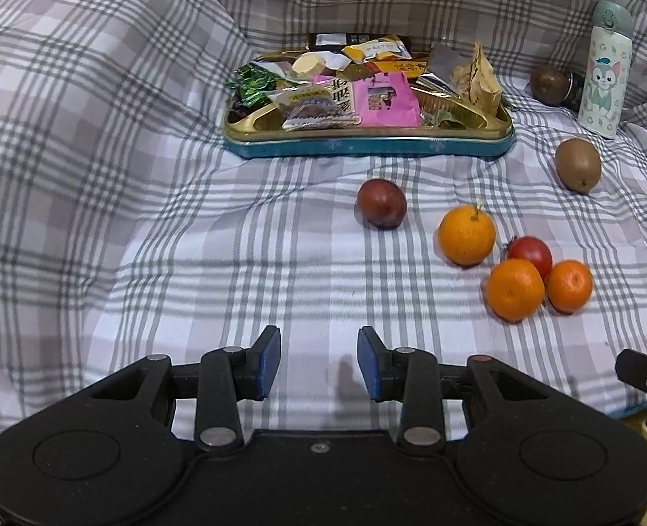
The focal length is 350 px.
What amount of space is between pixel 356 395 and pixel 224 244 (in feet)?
0.47

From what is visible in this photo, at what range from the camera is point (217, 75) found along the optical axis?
1.195ft

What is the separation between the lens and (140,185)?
0.999 ft

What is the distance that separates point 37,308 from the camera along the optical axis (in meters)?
0.21

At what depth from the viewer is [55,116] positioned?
0.674ft

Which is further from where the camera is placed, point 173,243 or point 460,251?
point 173,243

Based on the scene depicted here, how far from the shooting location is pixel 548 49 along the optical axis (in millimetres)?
342

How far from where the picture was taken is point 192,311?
235 millimetres

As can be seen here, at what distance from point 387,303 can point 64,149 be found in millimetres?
289

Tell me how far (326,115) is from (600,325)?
289 millimetres

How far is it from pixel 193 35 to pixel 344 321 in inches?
14.49

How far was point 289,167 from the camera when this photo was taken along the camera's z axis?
31.1 centimetres

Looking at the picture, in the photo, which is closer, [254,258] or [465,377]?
[465,377]

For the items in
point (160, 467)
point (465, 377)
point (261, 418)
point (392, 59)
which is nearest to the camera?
point (160, 467)

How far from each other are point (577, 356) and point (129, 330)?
331 mm

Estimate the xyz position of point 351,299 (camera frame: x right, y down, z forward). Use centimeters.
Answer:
(1.9, 2.5, 23.5)

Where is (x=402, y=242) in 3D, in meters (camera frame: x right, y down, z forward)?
(0.059, -0.015, 0.257)

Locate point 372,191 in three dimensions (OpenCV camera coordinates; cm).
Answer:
(3.6, -5.2, 25.0)

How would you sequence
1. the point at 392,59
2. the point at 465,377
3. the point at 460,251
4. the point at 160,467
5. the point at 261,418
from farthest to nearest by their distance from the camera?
1. the point at 392,59
2. the point at 460,251
3. the point at 261,418
4. the point at 465,377
5. the point at 160,467

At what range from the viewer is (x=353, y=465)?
0.06 m

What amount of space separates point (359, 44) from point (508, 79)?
228mm

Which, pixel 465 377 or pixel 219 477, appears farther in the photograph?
pixel 465 377

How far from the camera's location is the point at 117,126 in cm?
26.8
